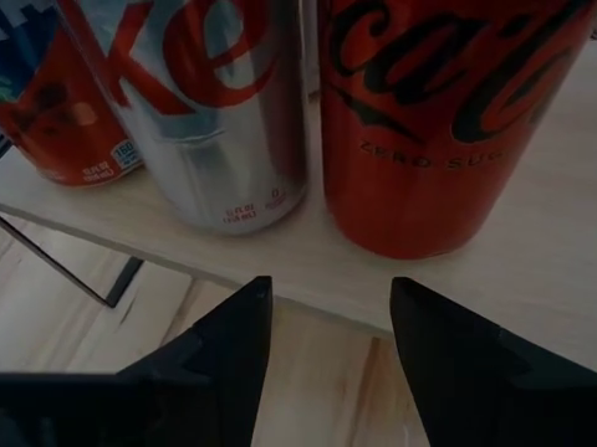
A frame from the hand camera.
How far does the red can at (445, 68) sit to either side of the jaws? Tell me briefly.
Measured left/right from the fingertips, the red can at (445, 68) sits 2.0 centimeters right.

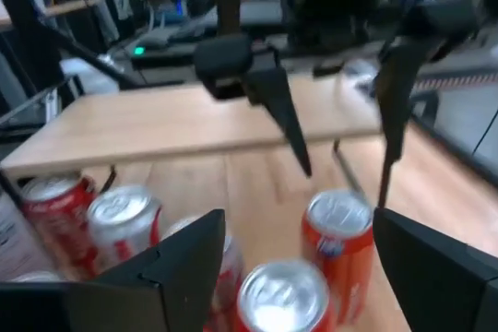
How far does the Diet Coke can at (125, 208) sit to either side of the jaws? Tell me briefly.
Measured left/right from the fingertips, the Diet Coke can at (125, 208) sits 14.4 centimeters left.

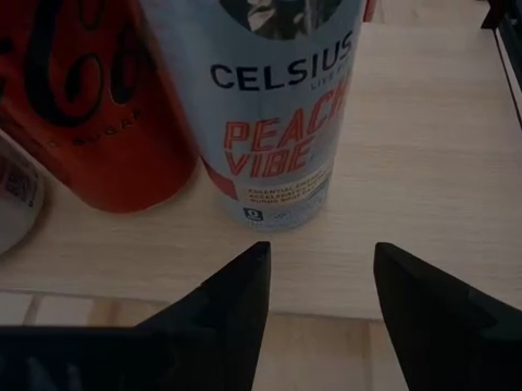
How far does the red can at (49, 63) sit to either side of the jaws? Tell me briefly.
Measured left/right from the fingertips, the red can at (49, 63) sits 7.6 centimeters left.

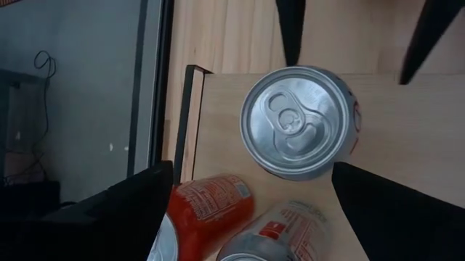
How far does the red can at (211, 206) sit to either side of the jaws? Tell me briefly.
Measured left/right from the fingertips, the red can at (211, 206) sits 2.8 centimeters left.

